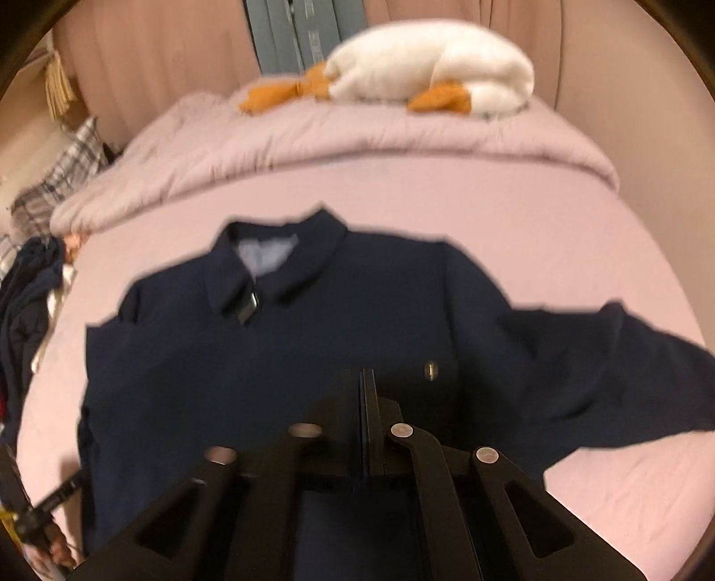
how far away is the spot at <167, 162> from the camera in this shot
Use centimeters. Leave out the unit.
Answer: 51.1
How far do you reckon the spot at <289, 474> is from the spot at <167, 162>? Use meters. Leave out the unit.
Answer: 0.775
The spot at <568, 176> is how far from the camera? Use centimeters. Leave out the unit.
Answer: 38.3
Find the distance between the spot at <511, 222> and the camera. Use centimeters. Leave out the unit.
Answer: 32.4
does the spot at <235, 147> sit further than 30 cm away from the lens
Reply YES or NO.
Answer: YES
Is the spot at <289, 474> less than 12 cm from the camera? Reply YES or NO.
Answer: YES
